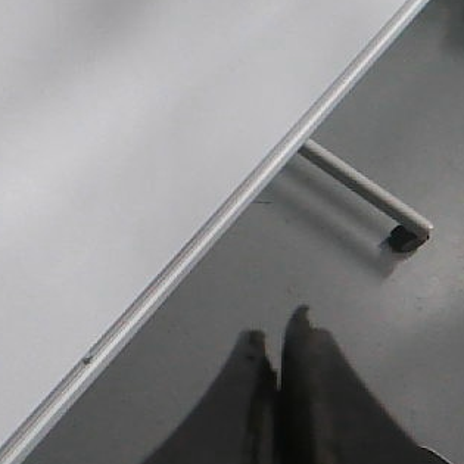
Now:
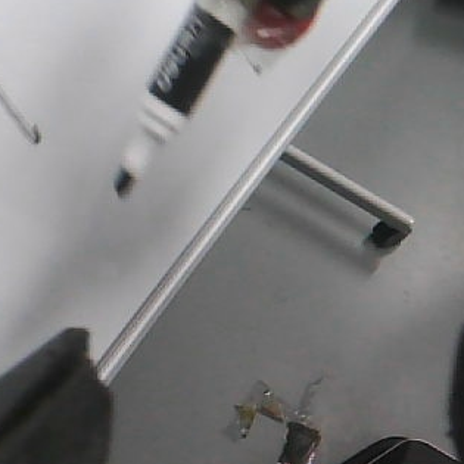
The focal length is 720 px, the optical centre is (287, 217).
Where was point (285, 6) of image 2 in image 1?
moved
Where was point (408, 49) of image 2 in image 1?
[436, 56]
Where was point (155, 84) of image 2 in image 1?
moved
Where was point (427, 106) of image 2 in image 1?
[452, 115]
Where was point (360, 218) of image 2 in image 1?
[379, 221]
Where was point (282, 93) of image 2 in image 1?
[311, 75]
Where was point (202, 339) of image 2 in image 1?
[211, 332]
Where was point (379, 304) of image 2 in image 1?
[391, 309]
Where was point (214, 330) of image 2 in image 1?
[224, 324]
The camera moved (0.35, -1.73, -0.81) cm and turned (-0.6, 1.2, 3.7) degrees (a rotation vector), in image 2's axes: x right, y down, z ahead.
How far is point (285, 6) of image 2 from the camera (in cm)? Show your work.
In image 1: it moved, so can't triangulate
Estimated depth: about 20.0 cm
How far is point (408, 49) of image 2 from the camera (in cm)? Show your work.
In image 1: (436, 56)
Lens distortion: small
Corrected for the turn = (436, 56) rotated by (0.6, -1.2, -3.7) degrees = (410, 40)
Disparity in y = 40 - 49 = -9 px, too small to triangulate
Estimated depth: about 158.9 cm
